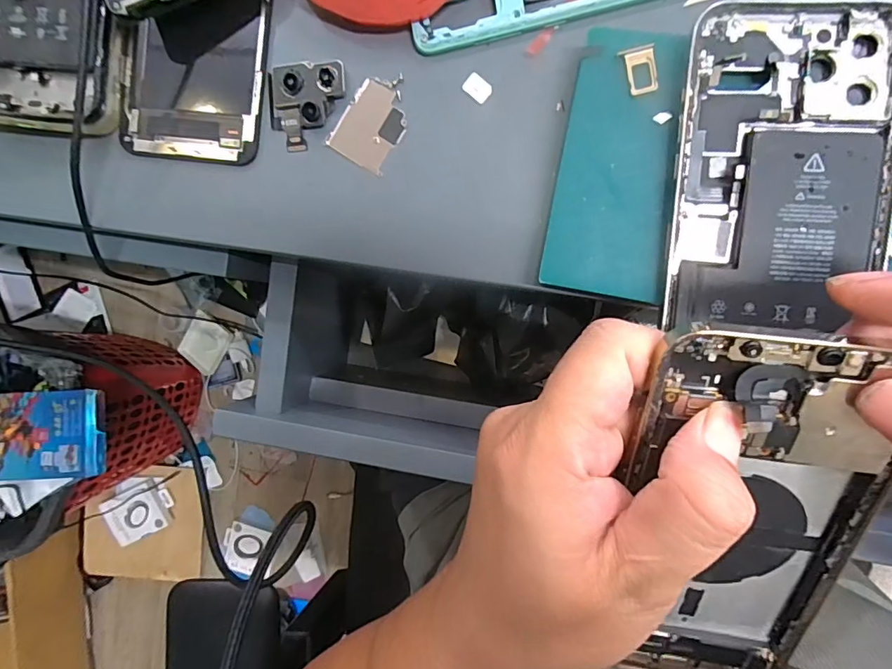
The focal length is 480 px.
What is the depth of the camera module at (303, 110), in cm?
22.6
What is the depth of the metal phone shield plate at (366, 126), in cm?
22.7
